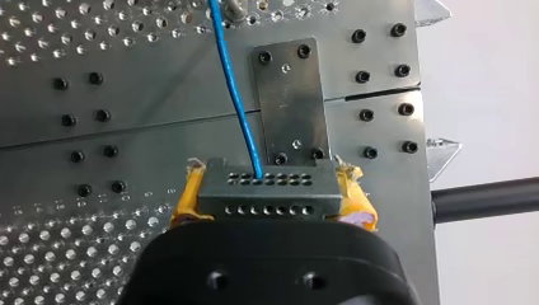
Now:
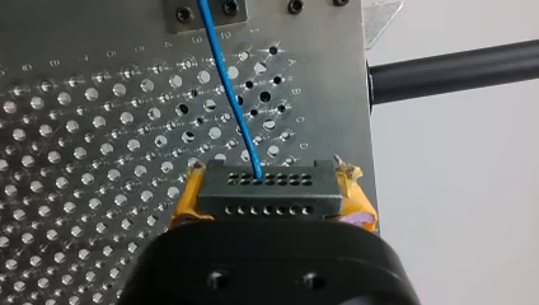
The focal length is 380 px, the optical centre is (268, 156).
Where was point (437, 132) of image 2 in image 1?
[494, 245]
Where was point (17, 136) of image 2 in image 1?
[135, 249]
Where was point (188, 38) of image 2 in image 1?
hidden
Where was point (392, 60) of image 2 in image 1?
[452, 186]
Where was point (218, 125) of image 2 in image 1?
hidden
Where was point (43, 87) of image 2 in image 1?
[161, 210]
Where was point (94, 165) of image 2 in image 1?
hidden
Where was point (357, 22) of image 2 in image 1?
[424, 164]
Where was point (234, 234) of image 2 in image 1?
on the gripper
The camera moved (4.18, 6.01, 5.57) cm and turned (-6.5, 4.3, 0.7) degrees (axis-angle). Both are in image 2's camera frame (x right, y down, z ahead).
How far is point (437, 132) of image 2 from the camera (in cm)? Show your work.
Same point in image 1: (494, 245)
Lens distortion: small
With the camera's turn undone = (494, 245) rotated by (6.5, -4.3, -0.7) degrees = (454, 195)
Shift in y = 195 - 132 = 63 px
Pixels from centre = 195 - 156 = 39 px
Depth = (focal length · move down - pixels from centre · move ahead) / shift = (380 · 6.01 - 39 · 5.57) / 63 = (2283.8 - 217.23) / 63 = 2066.57 / 63 = 32.8 cm
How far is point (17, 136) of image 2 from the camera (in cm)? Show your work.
Same point in image 1: (135, 249)
Lens distortion: small
With the camera's turn undone = (135, 249) rotated by (6.5, -4.3, -0.7) degrees = (106, 208)
Shift in x = 106 - 17 = 89 px
Pixels from centre = 106 - 268 = -162 px
Depth = (focal length · move right - pixels from centre · move ahead) / shift = (380 · 4.18 - (-162) · 5.57) / 89 = (1588.4 - (-902.34)) / 89 = 2490.74 / 89 = 28.0 cm
